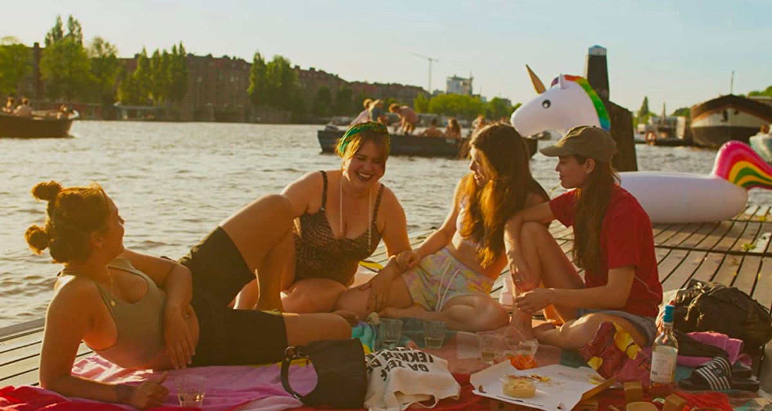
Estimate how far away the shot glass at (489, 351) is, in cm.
350.2
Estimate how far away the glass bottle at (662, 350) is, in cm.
315.6
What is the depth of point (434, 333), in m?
3.775
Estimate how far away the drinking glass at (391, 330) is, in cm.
372.5
